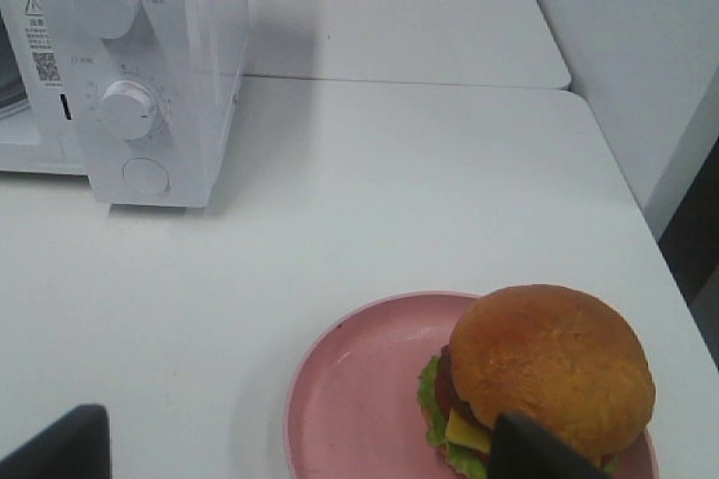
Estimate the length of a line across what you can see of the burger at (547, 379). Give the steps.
Actual size ≈ 11.9 cm
Edges: (418, 402), (647, 362)
Size in pixels = sqrt((647 - 418)^2 + (402 - 362)^2) = 232 px
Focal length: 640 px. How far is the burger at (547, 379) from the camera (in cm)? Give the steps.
Depth = focal length * actual size / size in pixels = 640 * 11.9 / 232 = 32.8 cm
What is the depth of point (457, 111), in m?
0.62
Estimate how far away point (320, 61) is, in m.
0.68
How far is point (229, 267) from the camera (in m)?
0.48
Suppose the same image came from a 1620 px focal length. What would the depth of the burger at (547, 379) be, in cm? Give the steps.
Depth = focal length * actual size / size in pixels = 1620 * 11.9 / 232 = 83.1 cm
